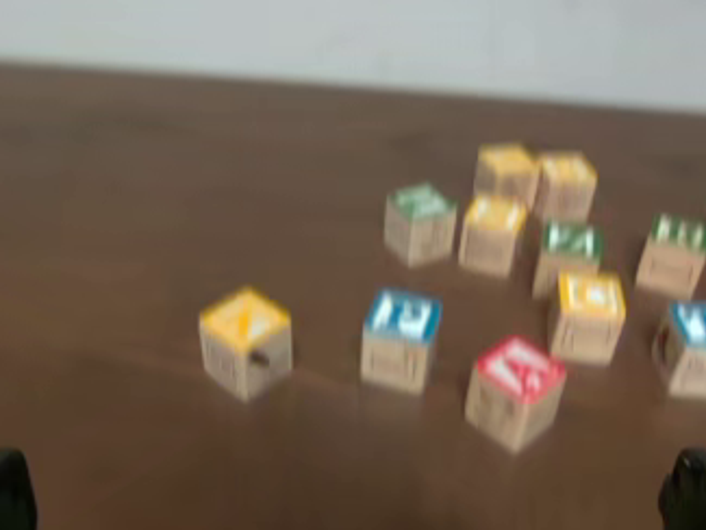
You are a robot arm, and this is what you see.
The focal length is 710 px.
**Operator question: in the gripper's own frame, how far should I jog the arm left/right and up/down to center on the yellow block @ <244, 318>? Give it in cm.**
Left: 4.4 cm / down: 9.6 cm.

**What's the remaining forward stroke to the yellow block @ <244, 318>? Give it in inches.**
Approx. 7.6 in.

